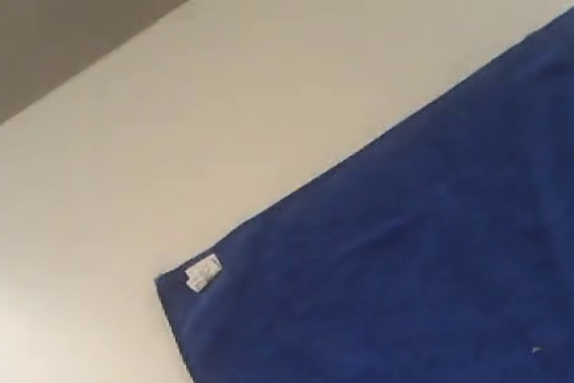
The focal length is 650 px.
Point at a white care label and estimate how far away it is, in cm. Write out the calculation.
Location: (205, 270)
Opposite edges: (188, 285), (216, 256)
Apparent size = sqrt((216 - 188)**2 + (285 - 256)**2) = 40 px
Actual size ~ 3.3 cm
Depth = focal length * actual size / apparent size = 650 * 3.3 / 40 = 53.6 cm
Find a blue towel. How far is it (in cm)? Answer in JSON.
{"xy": [478, 293], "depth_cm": 44.7}
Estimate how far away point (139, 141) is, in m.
0.59
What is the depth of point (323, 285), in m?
0.48
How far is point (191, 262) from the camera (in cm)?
52.5
